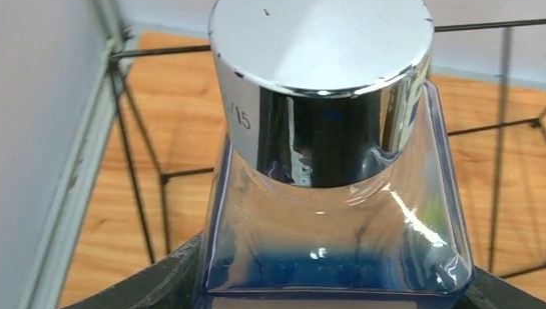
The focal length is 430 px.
What's the extra depth of pixel x=475, y=66 beyond pixel x=275, y=32? Reply in plain English.
Something like 0.563 m.
What's the extra depth of pixel x=46, y=300 beyond pixel x=414, y=233? Reply in plain English.
Something like 0.374 m.
What's the extra depth of pixel x=528, y=128 beyond pixel x=374, y=106? Reply in plain English.
Something like 0.515 m.
Pixel x=9, y=142 is how far from the camera? Reply in plain English.
Depth: 0.446 m.
How far apart, point to point, are pixel x=374, y=106 and pixel x=528, y=128? Reply in plain English.
About 0.622 m apart.
Now find how far pixel x=414, y=233 is from pixel x=9, y=142. Reply in plain English.
Somewhere around 0.459 m.
Please estimate how far pixel x=475, y=66 lies from pixel x=46, y=300. Reply in plain English.
The distance is about 0.631 m.
